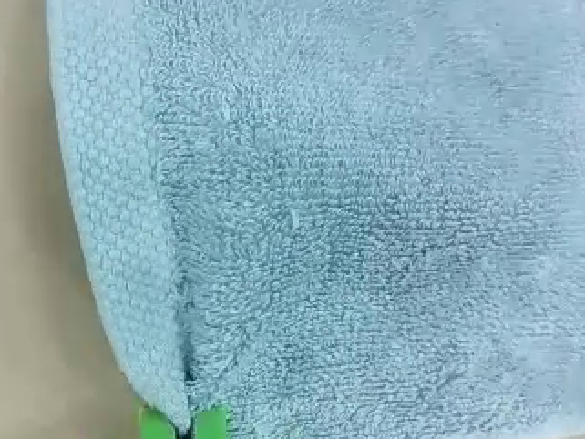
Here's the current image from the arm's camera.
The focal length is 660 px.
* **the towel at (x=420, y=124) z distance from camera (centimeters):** 15.3
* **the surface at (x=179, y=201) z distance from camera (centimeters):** 13.1
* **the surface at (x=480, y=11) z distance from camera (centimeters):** 15.2
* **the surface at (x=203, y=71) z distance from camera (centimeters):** 13.6
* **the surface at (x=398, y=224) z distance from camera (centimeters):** 15.5
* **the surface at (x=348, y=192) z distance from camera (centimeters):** 14.8
